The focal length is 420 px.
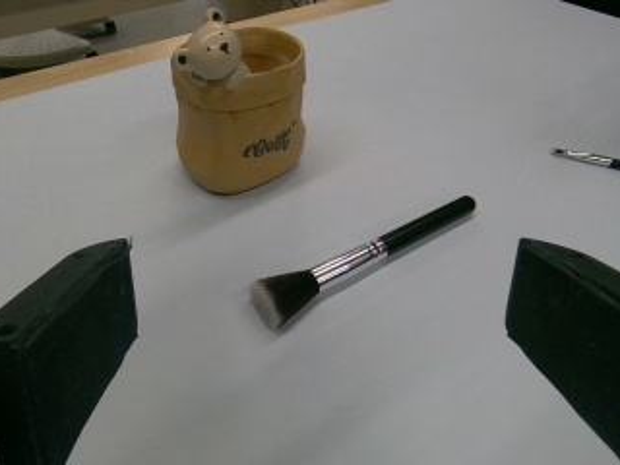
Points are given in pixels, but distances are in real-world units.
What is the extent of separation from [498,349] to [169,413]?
0.152 metres

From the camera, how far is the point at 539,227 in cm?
26.3

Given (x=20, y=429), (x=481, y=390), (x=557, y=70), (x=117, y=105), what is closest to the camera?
(x=20, y=429)

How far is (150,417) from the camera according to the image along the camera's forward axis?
17.1cm

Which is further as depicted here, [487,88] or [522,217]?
[487,88]

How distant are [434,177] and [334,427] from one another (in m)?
0.183

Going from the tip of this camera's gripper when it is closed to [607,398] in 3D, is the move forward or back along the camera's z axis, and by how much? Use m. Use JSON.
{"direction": "back", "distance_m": 0.039}

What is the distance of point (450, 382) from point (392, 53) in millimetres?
346

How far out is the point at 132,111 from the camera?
33.5 centimetres

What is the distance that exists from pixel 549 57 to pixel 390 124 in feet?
0.725

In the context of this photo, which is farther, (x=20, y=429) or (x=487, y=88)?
(x=487, y=88)

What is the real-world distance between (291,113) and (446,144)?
5.14 inches

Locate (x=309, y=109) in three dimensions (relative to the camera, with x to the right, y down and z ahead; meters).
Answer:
(-0.001, -0.102, 0.348)

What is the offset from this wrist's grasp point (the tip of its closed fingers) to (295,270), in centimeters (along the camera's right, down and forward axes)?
(-0.9, 1.3, 11.6)

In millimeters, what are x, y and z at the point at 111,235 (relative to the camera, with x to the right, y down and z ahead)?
(-117, 2, 239)

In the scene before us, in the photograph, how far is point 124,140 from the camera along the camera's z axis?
0.306 meters

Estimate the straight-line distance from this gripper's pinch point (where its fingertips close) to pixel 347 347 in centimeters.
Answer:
9.9

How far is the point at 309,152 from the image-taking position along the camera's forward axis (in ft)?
1.004

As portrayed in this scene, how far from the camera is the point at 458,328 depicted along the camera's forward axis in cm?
21.0

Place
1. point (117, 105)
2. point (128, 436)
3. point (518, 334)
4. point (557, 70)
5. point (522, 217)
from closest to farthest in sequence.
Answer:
point (518, 334), point (128, 436), point (522, 217), point (117, 105), point (557, 70)

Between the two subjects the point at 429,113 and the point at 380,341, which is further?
the point at 429,113

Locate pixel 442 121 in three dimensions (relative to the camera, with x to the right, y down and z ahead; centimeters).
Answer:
(10.5, -8.9, 34.3)

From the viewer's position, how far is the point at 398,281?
22.8 centimetres

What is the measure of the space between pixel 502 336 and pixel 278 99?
16.9 cm

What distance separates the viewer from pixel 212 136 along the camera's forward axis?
237mm

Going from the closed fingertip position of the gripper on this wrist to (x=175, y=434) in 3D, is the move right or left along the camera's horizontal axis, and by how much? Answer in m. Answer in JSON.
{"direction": "left", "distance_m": 0.056}

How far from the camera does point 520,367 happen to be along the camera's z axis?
0.198m
